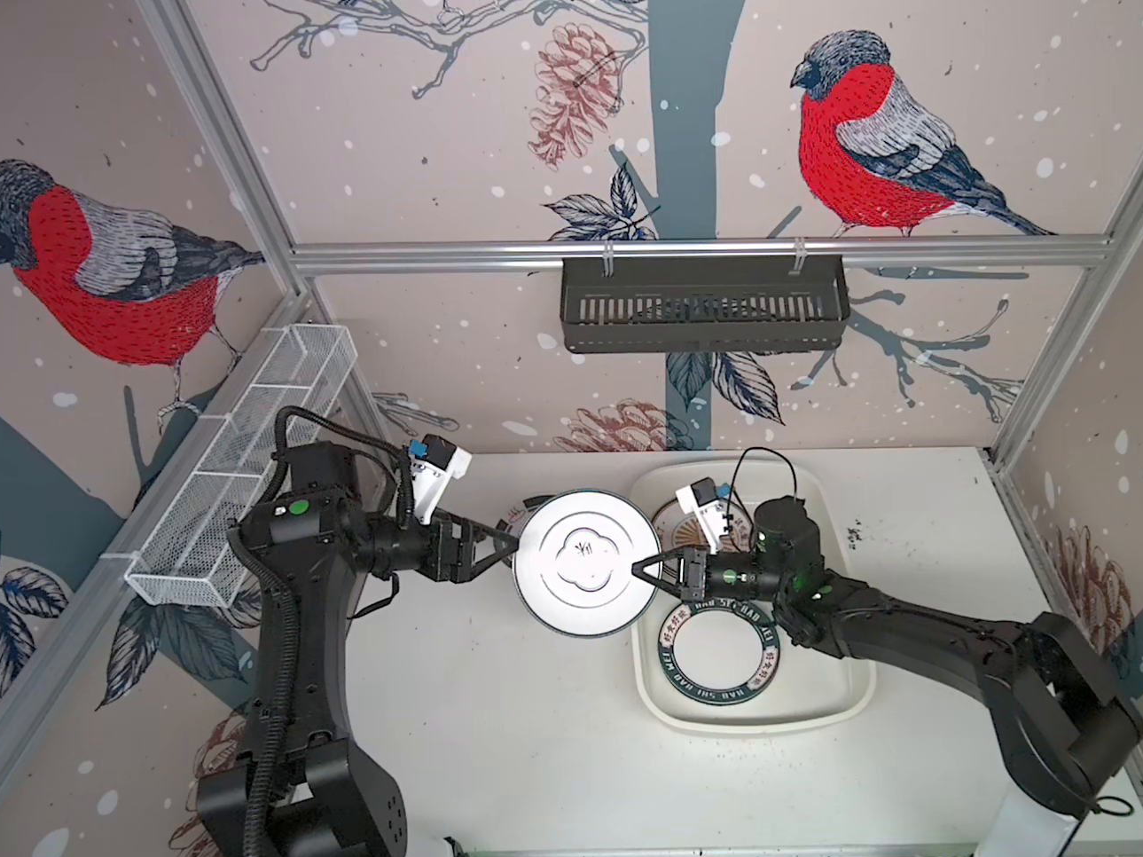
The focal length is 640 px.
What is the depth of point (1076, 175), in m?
0.890
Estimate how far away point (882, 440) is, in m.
1.260
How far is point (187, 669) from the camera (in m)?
0.777
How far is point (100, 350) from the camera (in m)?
0.664
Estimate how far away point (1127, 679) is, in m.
0.946
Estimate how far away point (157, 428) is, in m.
0.738
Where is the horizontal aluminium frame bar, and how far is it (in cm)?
(310, 255), 94.1 cm
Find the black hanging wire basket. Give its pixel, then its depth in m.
(607, 309), 0.955 m
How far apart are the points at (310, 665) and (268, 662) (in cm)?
3.1
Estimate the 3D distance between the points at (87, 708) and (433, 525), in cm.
39.1
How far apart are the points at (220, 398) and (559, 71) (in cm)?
58.7
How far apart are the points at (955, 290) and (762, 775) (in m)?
0.795
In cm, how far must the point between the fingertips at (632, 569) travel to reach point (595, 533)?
6.4
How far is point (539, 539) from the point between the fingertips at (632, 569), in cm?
12.0
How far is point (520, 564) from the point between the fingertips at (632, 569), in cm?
13.6
